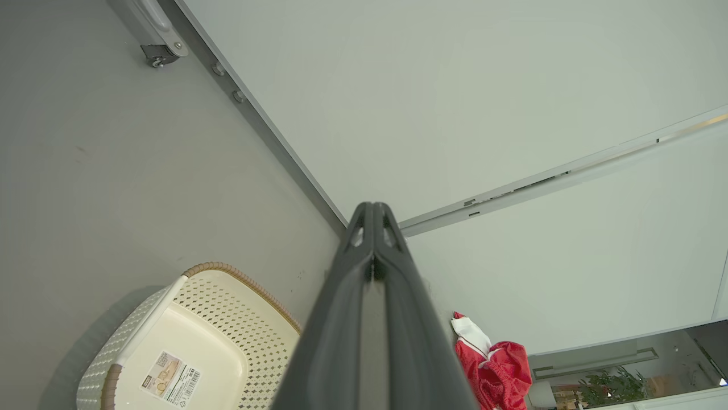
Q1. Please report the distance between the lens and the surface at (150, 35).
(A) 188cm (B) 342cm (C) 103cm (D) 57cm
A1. D

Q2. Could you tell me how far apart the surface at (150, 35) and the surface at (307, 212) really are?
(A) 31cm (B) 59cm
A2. B

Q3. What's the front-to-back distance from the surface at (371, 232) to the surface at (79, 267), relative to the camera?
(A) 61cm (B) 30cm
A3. B

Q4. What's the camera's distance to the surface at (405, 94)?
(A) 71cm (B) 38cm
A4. A

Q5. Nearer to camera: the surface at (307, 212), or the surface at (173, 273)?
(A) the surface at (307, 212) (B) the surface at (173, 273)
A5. B

